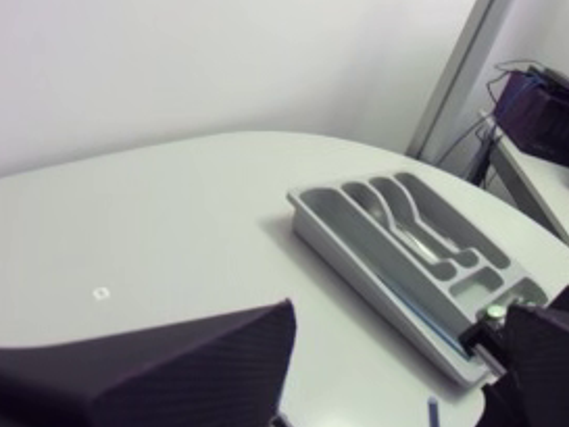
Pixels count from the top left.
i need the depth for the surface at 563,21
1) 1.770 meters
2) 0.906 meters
1
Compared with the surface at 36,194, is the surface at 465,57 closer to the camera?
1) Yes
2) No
2
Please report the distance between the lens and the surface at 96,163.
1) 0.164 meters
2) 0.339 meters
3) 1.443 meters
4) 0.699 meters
4
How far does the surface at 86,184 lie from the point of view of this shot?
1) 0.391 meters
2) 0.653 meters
2
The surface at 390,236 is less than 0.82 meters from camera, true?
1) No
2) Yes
2
